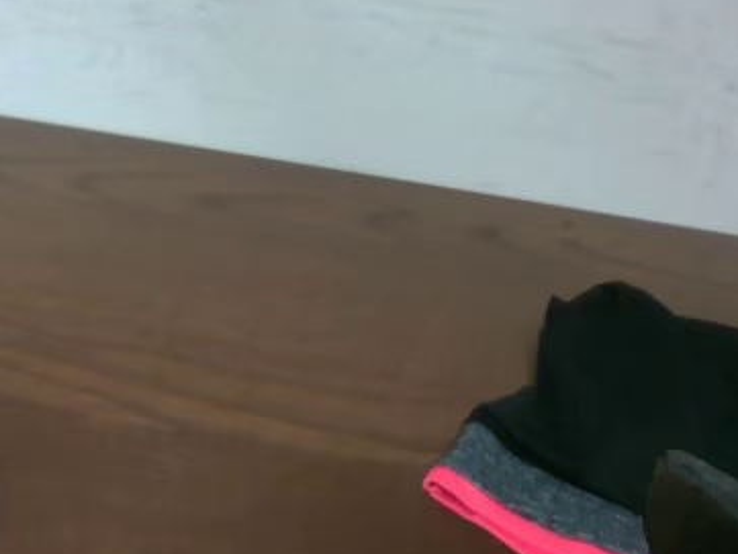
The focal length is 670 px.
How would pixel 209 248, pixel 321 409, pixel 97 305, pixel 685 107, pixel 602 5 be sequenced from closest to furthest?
pixel 321 409
pixel 97 305
pixel 209 248
pixel 602 5
pixel 685 107

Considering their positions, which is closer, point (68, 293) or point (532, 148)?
point (68, 293)

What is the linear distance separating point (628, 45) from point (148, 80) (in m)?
0.414

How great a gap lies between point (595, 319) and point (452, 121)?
273 millimetres

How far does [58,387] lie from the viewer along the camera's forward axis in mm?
330

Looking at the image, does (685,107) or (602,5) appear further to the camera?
(685,107)

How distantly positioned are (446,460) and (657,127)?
1.330 ft

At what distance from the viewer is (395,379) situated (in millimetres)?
383

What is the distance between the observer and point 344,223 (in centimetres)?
53.3

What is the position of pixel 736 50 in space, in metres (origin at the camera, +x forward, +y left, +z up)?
(0.552, -0.297, 0.184)

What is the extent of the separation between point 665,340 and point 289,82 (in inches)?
14.68

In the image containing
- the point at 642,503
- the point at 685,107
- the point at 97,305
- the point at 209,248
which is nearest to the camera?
the point at 642,503

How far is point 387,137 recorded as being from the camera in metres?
0.603

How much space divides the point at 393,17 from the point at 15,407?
414 millimetres

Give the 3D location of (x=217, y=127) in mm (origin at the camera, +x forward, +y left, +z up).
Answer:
(605, 141, 139)

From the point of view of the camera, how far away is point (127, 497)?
284 millimetres

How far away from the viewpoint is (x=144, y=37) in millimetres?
566

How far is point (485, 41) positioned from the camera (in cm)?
55.6

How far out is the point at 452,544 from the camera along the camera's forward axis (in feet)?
0.967

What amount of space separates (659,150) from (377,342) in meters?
0.347

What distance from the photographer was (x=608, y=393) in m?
0.344

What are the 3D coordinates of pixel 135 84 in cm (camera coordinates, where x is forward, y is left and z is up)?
(58.7, 21.3, 17.6)

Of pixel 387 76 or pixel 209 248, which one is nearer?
pixel 209 248
